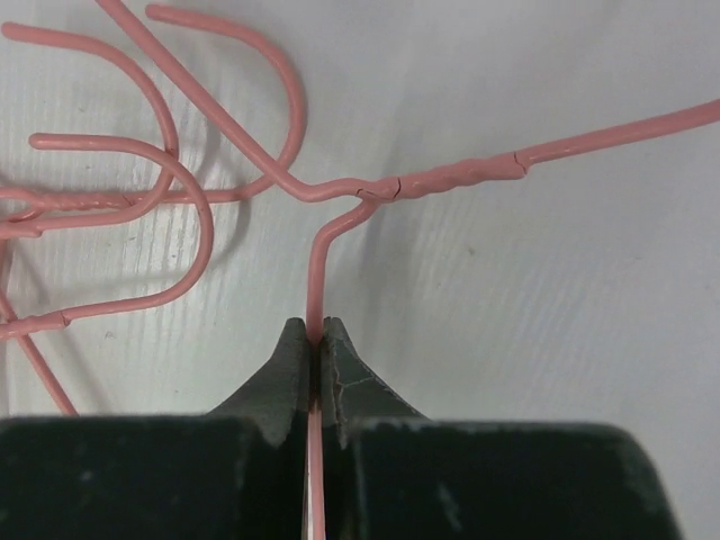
When pixel <1, 187> and pixel <578, 411> are compared by distance to the camera, the closer is pixel <1, 187>.
The distance separating pixel <578, 411> and pixel <306, 115> is roughly 13.7 cm.
The vector from pixel <626, 241> to pixel <173, 340> has a length of 15.4 cm.
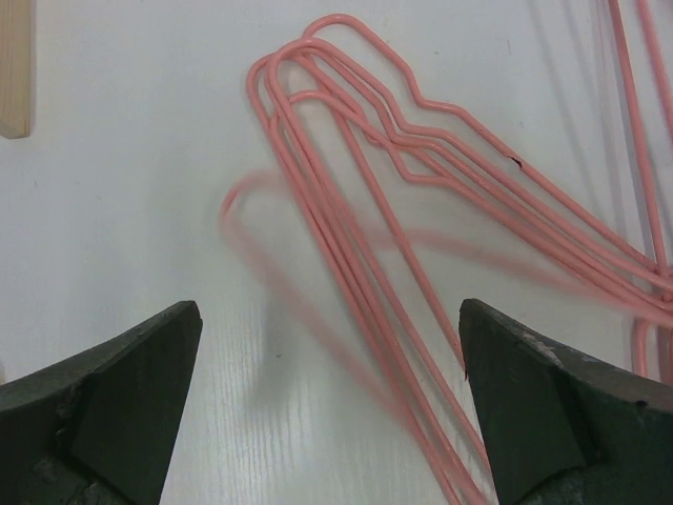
When pixel <142, 423> and pixel <607, 154> are compared by distance to the camera, the closer is pixel <142, 423>.
The distance separating pixel <607, 154> and pixel <55, 398> is roughly 25.1 cm.
The vector from pixel <13, 230> to pixel <100, 364> has a length of 18.8 cm.
